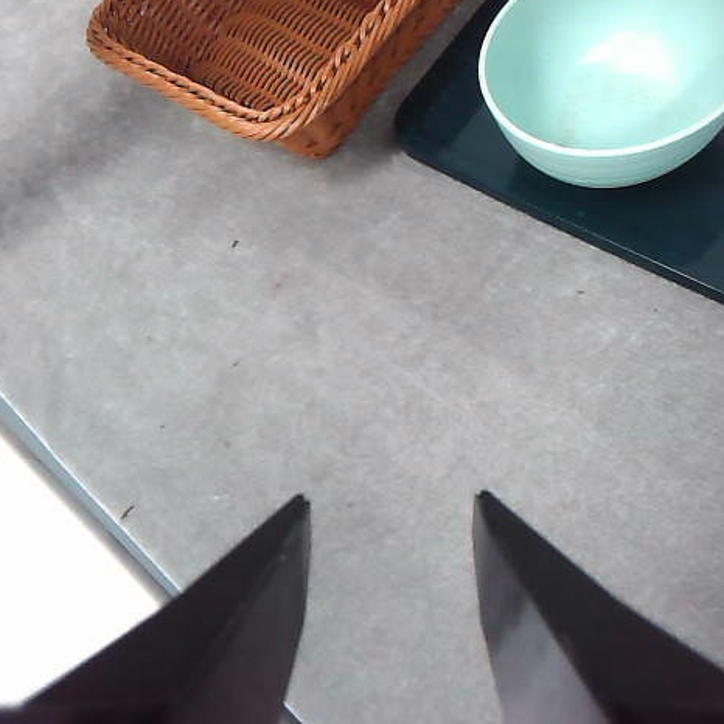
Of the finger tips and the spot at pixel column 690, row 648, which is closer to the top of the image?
The finger tips
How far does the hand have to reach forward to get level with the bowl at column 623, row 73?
Approx. 288 mm
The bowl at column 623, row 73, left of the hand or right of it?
Right
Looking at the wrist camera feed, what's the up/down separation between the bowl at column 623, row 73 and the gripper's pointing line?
73 mm up
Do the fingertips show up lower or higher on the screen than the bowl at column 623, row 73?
Lower
